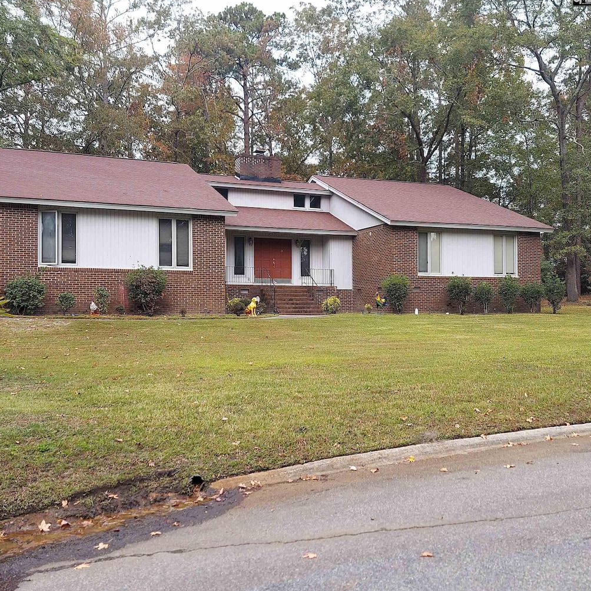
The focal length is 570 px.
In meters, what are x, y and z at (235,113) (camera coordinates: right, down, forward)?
(-4.19, -12.61, 39.50)

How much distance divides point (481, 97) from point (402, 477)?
104ft

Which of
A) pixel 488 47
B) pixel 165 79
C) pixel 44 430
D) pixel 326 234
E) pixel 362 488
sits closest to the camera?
pixel 362 488

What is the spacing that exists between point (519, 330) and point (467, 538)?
1166cm

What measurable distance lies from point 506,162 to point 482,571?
3070cm

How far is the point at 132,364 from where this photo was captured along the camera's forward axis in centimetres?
920

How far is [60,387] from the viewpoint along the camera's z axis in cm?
735

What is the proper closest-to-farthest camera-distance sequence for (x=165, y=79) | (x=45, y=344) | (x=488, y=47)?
(x=45, y=344), (x=488, y=47), (x=165, y=79)

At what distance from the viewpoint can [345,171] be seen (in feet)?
124

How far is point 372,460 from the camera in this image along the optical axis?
5148 mm

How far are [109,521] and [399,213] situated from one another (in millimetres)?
19198

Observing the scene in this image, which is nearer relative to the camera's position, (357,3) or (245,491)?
(245,491)

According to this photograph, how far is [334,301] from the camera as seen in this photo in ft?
66.0

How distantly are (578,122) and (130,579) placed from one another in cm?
3665

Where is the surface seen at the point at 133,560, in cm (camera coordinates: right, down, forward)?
(-99, 163, 351)

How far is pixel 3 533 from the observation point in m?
3.92

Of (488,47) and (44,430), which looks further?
(488,47)

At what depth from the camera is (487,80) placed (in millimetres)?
30100

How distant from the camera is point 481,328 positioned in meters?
14.7

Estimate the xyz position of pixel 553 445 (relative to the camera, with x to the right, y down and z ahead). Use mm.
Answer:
(2545, 1486, 5624)

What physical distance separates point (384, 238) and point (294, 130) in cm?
2012

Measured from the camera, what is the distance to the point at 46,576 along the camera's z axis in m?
3.34
